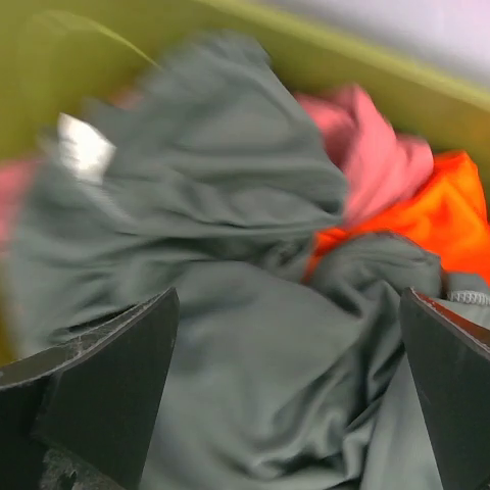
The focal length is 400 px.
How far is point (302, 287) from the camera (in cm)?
20.5
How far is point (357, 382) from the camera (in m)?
0.210
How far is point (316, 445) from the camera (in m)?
0.203
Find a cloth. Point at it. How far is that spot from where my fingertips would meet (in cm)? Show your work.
Where the fingertips would meet: pixel (287, 301), depth ≈ 14.9 cm
Cloth: pixel (386, 165), depth ≈ 22.8 cm
Forward = object depth − fingertip depth = 22.8 − 14.9 = 7.9 cm
Right of the fingertips ≈ 5.6 cm
Down from the fingertips ≈ -6.7 cm
Distance = √(forward² + right² + down²) = √(7.9² + 5.6² + (-6.7)²) = 11.8 cm
